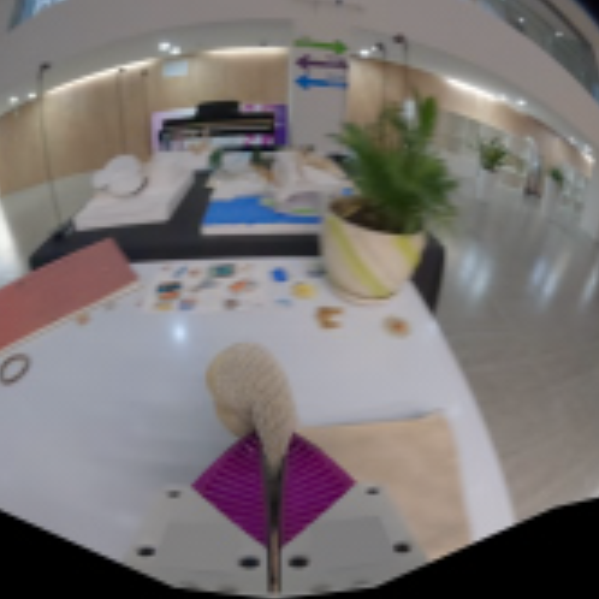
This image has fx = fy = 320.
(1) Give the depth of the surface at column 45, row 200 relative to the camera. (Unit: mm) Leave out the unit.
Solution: 3686
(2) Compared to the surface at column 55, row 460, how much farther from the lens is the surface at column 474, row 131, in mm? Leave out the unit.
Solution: 4594
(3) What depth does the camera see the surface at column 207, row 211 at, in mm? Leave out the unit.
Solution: 844
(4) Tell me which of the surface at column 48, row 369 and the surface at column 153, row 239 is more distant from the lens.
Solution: surface at column 153, row 239
